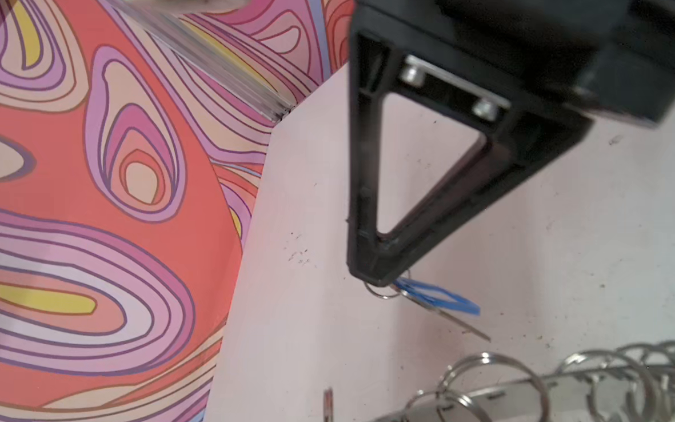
| camera depth of the spot at (x=204, y=363) (cm) | 57.9 |
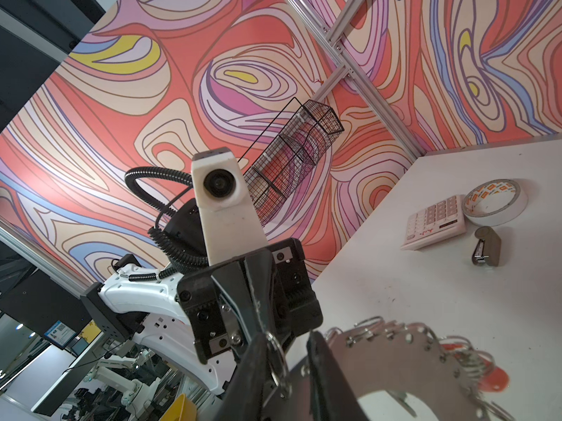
| camera depth of the spot at (x=456, y=134) (cm) | 64.9 |
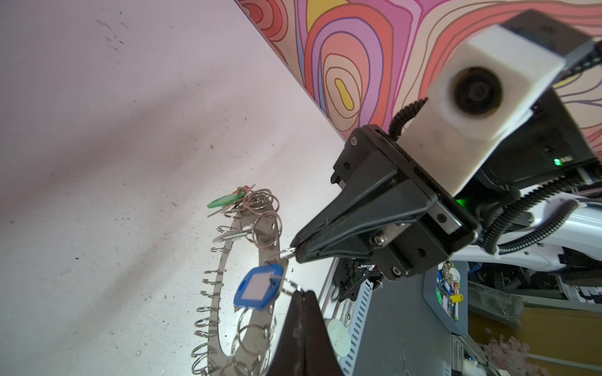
| camera depth of the spot at (x=385, y=187) (cm) | 13.5 |
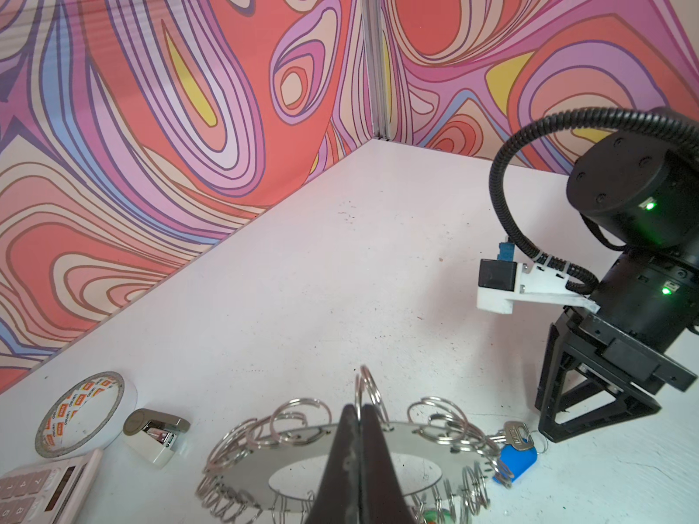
| camera depth of the spot at (x=575, y=485) (cm) | 24.7 |
